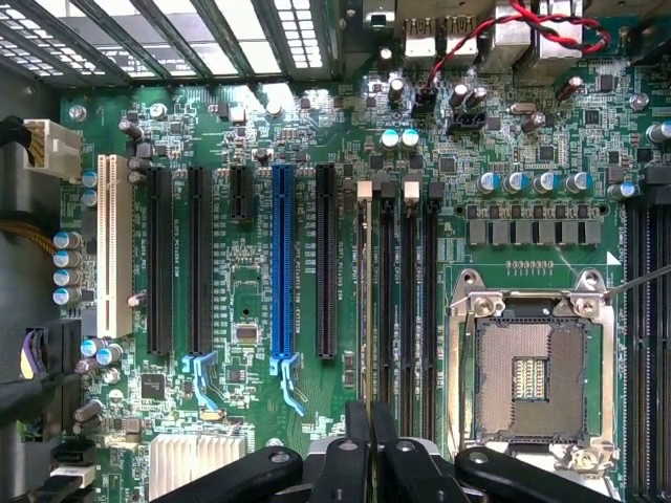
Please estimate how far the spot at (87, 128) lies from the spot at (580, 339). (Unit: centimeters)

26.2

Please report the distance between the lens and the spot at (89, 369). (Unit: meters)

0.197

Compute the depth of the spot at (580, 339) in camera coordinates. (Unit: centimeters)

19.1

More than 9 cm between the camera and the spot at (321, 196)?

Yes.

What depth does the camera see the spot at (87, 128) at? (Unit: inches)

8.1

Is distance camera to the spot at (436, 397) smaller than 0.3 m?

Yes.

